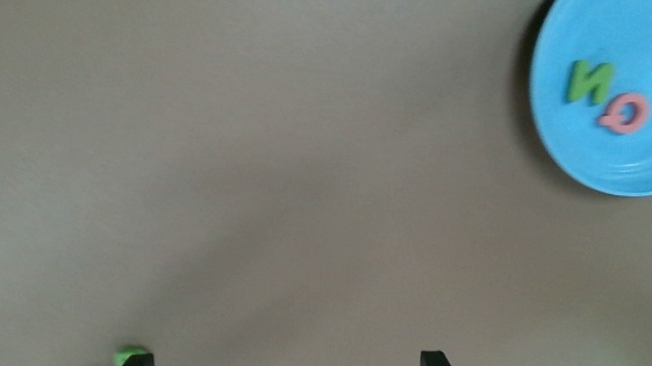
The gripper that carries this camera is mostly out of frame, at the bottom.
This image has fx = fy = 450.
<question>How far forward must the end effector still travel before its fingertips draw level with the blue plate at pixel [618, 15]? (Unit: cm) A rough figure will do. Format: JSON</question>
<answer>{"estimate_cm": 20}</answer>
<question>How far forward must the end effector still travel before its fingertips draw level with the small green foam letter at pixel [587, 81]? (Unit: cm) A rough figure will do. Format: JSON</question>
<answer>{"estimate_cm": 20}</answer>
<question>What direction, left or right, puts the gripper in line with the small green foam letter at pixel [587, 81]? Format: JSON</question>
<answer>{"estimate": "right"}</answer>
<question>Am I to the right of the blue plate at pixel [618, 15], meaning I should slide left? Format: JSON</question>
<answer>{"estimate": false}</answer>
